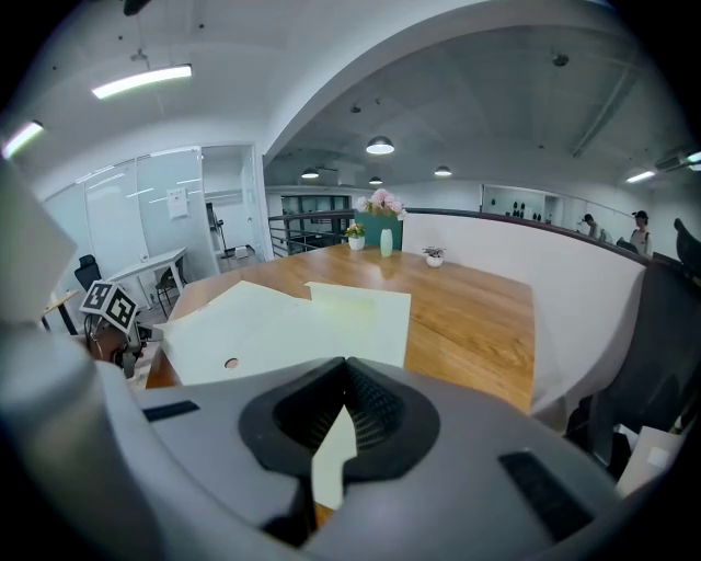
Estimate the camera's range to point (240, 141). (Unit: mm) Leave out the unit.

2021

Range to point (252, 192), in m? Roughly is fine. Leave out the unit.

2.67

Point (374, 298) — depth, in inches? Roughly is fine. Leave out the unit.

12

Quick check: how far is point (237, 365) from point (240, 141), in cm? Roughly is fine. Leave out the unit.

345

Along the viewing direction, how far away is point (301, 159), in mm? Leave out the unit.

4543

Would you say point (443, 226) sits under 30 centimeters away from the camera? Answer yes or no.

No

